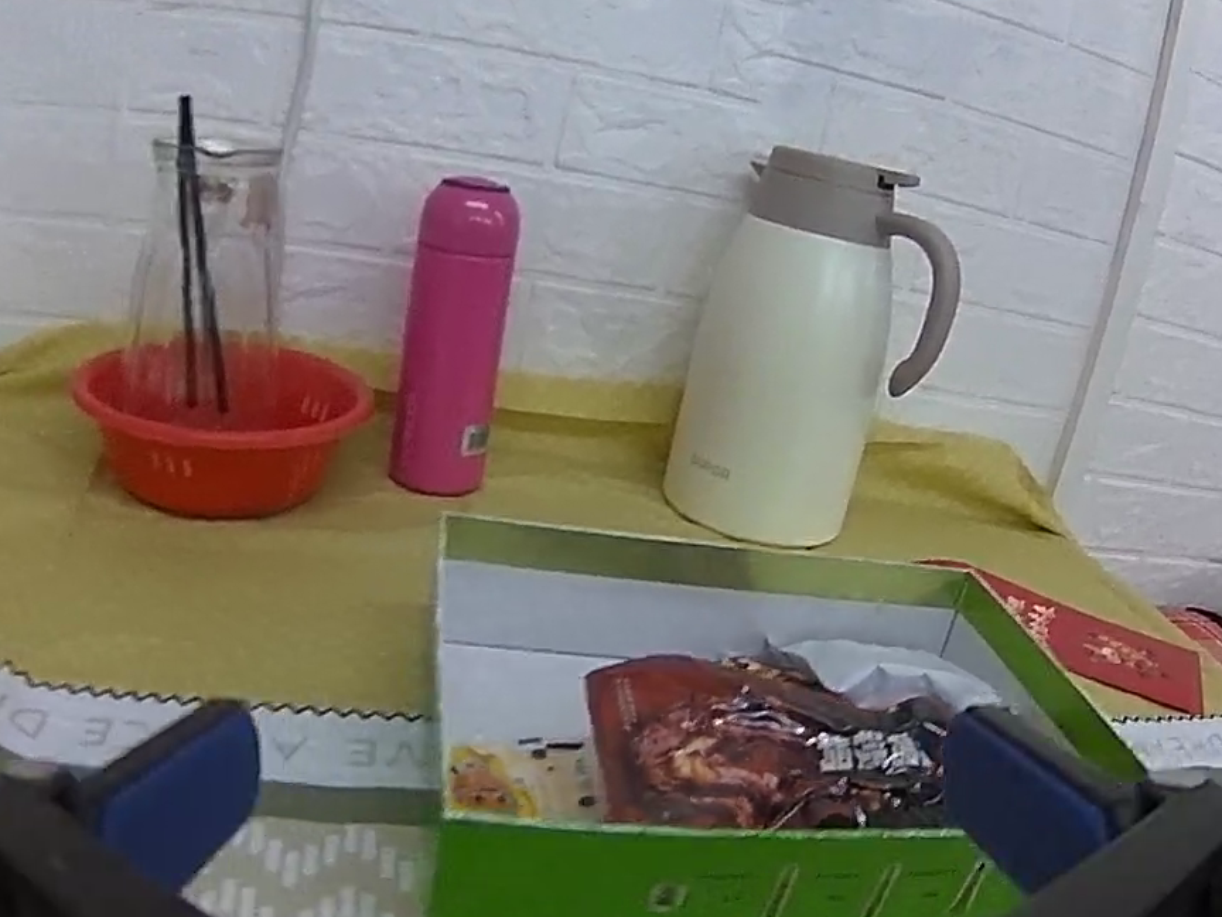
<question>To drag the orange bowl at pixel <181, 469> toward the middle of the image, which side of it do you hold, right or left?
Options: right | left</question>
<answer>right</answer>
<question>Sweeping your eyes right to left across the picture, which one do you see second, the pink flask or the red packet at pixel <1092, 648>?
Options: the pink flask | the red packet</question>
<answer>the pink flask</answer>
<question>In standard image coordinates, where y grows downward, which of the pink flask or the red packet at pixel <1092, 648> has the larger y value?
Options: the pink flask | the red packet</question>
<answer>the red packet</answer>
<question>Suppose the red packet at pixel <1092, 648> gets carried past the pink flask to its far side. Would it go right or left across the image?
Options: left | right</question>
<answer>left</answer>
